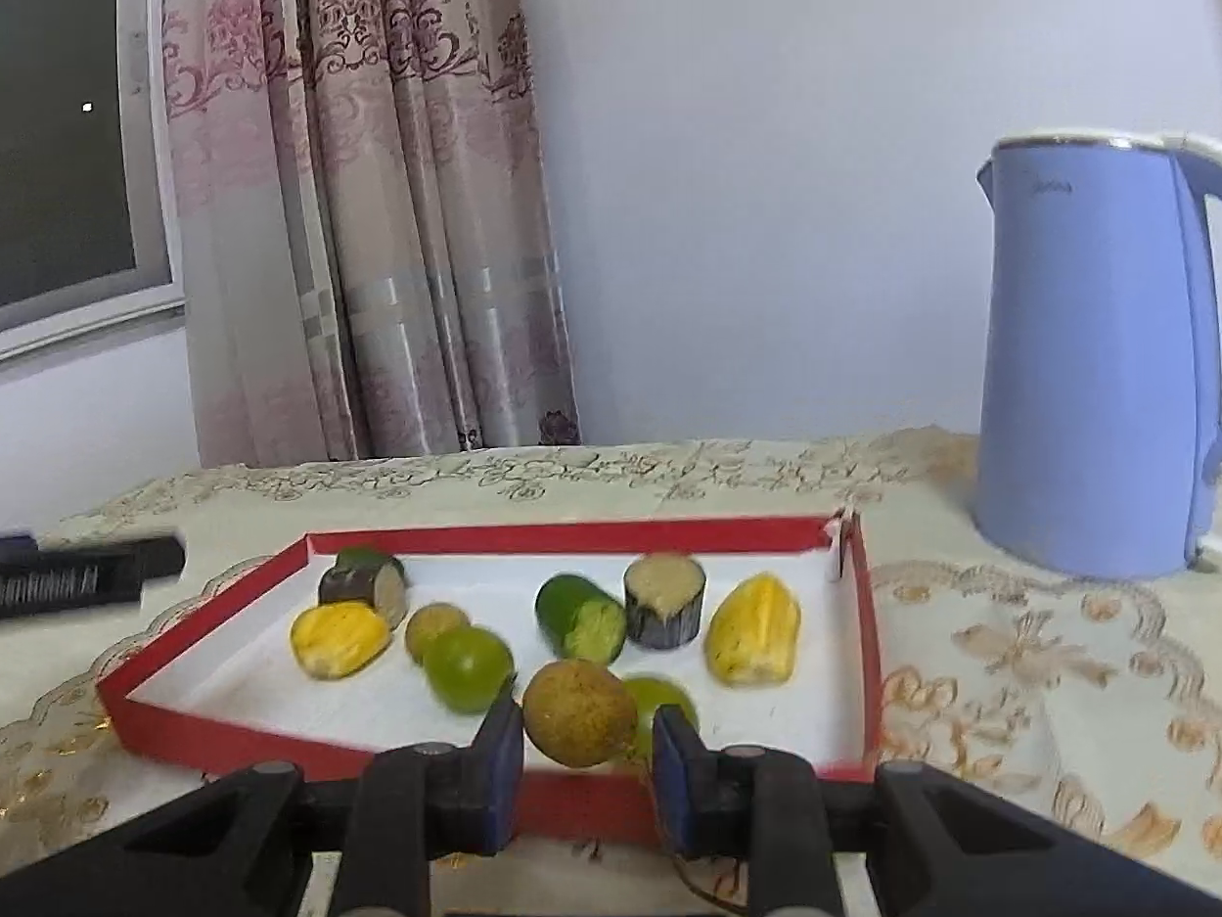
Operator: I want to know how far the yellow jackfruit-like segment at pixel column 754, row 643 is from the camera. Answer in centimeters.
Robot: Around 27.1 cm.
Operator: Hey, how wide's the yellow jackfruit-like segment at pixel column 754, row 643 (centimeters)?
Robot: Around 3.7 cm.
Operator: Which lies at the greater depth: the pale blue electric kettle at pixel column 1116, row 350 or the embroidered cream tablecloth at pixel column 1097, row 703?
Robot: The pale blue electric kettle.
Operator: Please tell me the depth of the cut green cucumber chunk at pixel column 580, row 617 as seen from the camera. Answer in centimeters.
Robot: Around 29.6 cm.
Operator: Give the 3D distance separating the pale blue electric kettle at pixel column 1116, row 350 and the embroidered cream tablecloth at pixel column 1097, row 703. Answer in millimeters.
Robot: Around 175 mm.
